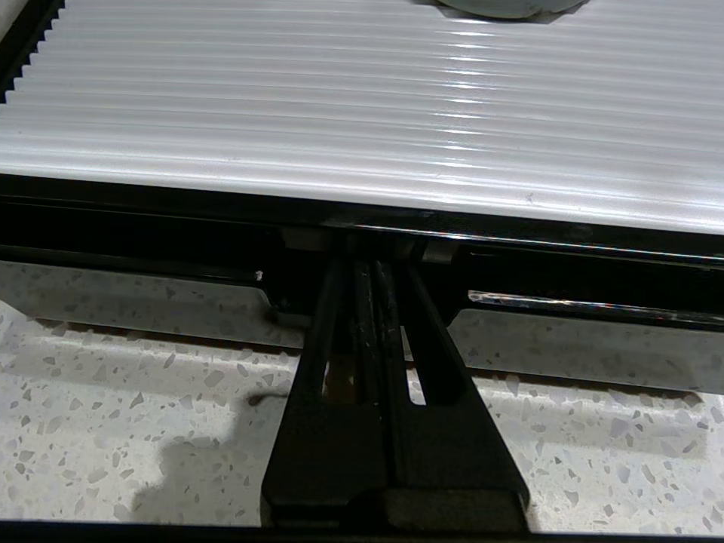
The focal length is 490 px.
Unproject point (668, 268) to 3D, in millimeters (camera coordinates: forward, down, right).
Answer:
(104, -1, 62)

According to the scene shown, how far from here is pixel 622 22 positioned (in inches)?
5.35

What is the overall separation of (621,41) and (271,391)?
13.8 cm

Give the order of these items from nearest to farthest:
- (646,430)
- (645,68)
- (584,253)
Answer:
(584,253) → (645,68) → (646,430)

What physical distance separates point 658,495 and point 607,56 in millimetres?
120

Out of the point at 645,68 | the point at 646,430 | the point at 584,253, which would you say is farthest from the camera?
the point at 646,430

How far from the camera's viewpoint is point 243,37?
0.426 feet

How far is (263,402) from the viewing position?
151 millimetres

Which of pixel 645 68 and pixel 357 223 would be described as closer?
pixel 357 223

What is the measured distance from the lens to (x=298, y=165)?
10.9cm

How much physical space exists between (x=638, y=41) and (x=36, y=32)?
0.534ft

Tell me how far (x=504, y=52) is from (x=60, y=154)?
112 millimetres

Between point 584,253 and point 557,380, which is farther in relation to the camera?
point 557,380

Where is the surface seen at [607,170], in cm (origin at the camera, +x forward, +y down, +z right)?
(11.1, -2.2, 5.3)

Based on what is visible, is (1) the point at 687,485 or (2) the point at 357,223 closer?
(2) the point at 357,223

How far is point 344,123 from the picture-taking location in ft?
0.380

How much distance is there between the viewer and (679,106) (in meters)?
0.121

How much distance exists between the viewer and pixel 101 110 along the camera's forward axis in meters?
0.116

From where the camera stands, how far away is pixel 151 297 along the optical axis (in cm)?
12.5

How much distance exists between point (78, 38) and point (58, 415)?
0.112m

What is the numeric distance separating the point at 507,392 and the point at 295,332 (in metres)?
0.069

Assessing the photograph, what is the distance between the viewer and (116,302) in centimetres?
13.0

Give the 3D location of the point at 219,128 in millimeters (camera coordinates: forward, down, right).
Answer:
(114, -34, -34)
